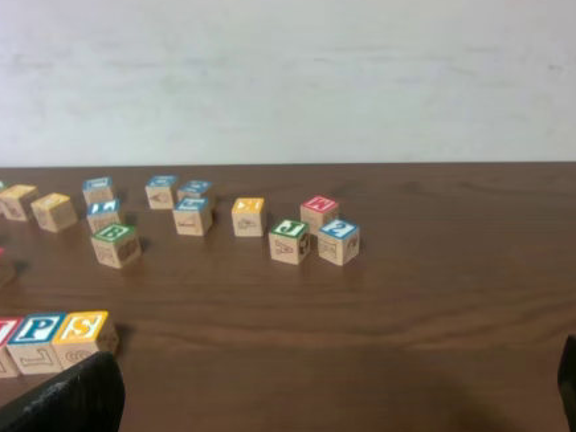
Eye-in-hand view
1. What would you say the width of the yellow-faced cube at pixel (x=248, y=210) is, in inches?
1.3 inches
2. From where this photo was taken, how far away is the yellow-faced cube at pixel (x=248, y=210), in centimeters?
44.3 centimeters
